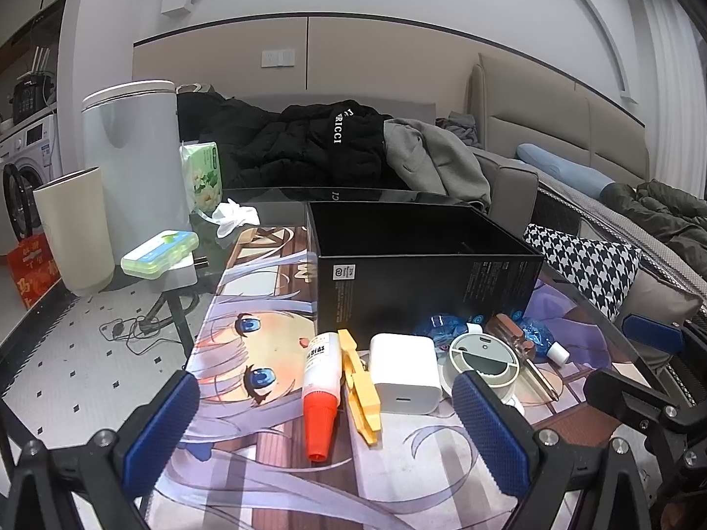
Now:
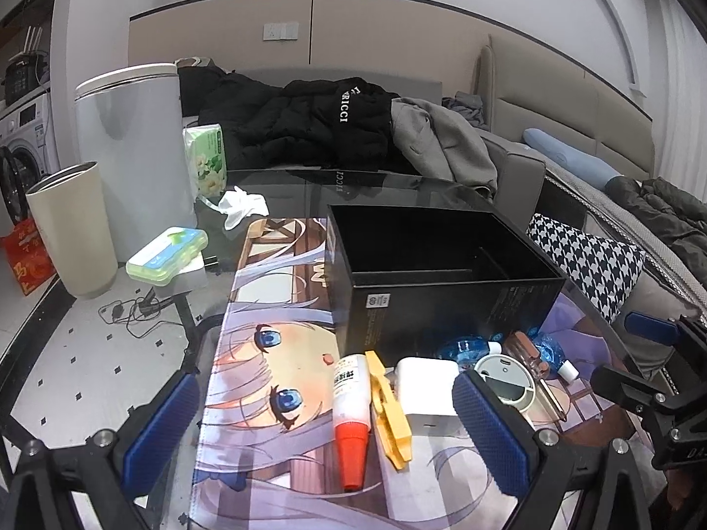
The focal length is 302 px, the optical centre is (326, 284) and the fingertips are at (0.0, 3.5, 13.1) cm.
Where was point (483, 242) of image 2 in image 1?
[465, 238]
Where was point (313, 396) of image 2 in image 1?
[287, 375]
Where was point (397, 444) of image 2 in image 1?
[365, 414]
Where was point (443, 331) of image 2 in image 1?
[418, 310]
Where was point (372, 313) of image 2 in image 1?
[339, 285]
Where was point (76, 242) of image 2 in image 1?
[77, 238]
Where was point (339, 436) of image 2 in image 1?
[306, 406]
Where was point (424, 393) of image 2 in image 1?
[397, 366]
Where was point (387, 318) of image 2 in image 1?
[356, 291]
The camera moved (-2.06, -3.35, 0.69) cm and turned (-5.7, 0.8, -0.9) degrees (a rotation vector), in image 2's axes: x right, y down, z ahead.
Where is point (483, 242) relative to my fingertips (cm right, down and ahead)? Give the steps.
Same point in image 1: (465, 238)
Lens distortion: noticeable, but triangulation still works here
Without the rotation = (465, 238) rotated by (5.7, -0.8, 0.9) degrees = (464, 209)
Disparity in y = 209 - 242 = -33 px
Pixels from centre = 209 - 284 = -75 px
Depth = (focal length * move down - pixels from centre * move ahead) / disparity = (302 * (-3.35) - (-75) * 0.69) / (-33) = (-1011.7 - (-51.75)) / (-33) = -959.95 / (-33) = 29.1 cm
Right of the camera ~ 16.8 cm
Down from the camera ~ -4.5 cm
Offset = (right, down, depth) - fingertips = (16.8, -4.5, 29.1) - (0.0, 3.5, 13.1) = (16.8, -8.0, 16.0) cm
If I closed now, would that point be between the fingertips? no
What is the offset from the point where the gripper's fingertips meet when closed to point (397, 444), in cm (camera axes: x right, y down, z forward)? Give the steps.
Same point in image 1: (365, 414)
Lens distortion: too large to triangulate
Estimated depth ~ 13.9 cm
Right of the camera ~ 3.7 cm
Down from the camera ~ 8.3 cm
Offset = (right, down, depth) - fingertips = (3.7, 8.3, 13.9) - (0.0, 3.5, 13.1) = (3.7, 4.8, 0.8) cm
If I closed now, would that point be between the fingertips? no
